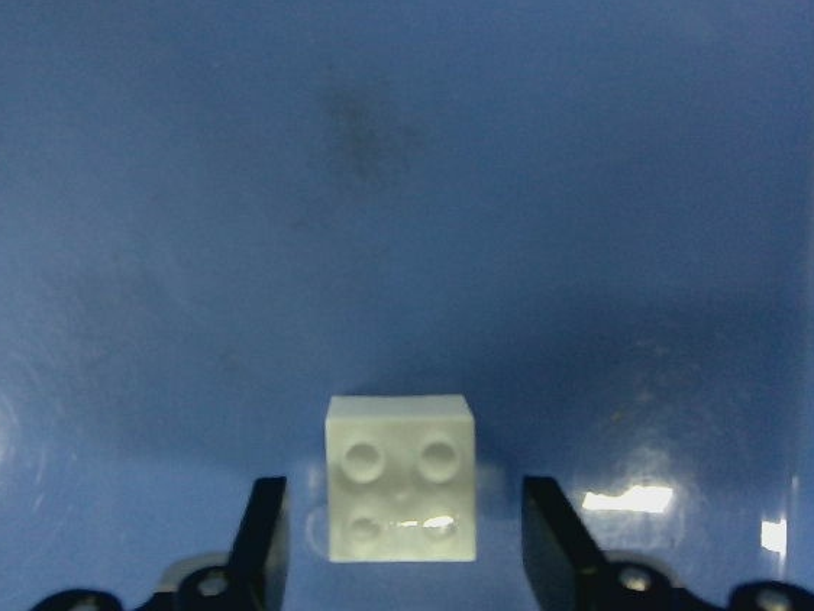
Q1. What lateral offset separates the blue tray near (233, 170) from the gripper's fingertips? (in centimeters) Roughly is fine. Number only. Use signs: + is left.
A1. 4

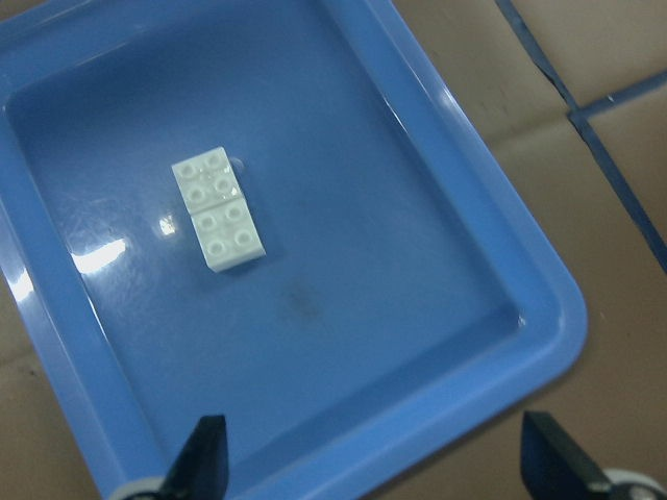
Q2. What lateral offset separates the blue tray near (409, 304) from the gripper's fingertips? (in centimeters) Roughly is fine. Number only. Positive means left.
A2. -3

